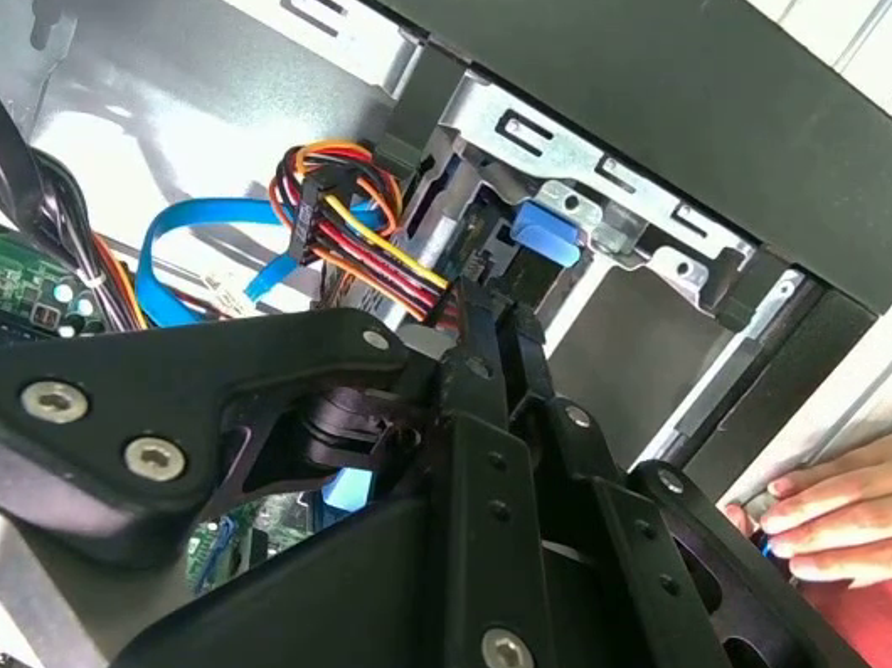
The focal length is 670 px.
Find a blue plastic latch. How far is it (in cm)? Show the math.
Location: (539, 229)
Opposite edges: (515, 217), (579, 251)
Span in the image = √((579 − 515)² + (251 − 217)²) = 72 px
True span ≈ 1.7 cm
Distance = focal length × true span / span in the image = 670 × 1.7 / 72 = 15.8 cm
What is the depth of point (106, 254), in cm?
24.0
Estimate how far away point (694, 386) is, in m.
0.18
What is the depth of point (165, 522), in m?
0.07
